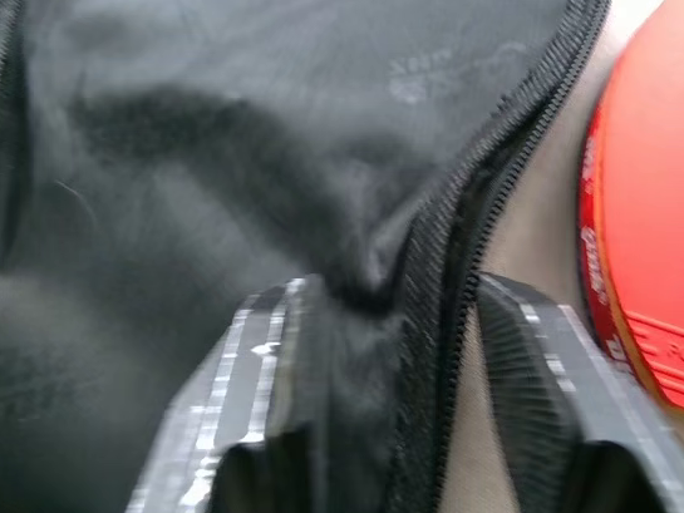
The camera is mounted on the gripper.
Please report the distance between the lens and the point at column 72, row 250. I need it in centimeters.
Its depth is about 11.1 cm.
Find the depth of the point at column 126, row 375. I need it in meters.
About 0.102 m.
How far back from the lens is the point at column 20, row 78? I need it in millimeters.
I'd say 123 mm.
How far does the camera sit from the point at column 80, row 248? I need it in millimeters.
It's 111 mm away.
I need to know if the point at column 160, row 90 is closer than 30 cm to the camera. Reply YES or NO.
YES
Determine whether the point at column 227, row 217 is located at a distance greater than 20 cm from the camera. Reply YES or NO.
NO
